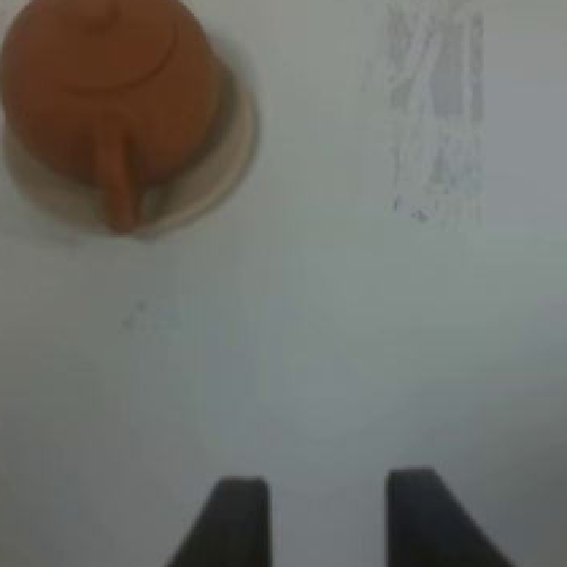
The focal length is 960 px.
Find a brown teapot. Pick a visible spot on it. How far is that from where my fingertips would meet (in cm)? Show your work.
Where the fingertips would meet: pixel (305, 513), depth ≈ 12.0 cm
Brown teapot: pixel (108, 62), depth ≈ 36.3 cm
Forward = object depth - fingertip depth = 36.3 - 12.0 = 24.3 cm
Right of the fingertips ≈ -6.9 cm
Down from the fingertips ≈ -10.8 cm
Total distance = sqrt(forward^2 + right^2 + down^2) = sqrt(24.3^2 + (-6.9)^2 + (-10.8)^2) = 27.5 cm
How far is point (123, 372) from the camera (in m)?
0.375
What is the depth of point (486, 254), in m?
0.399
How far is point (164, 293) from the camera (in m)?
0.391
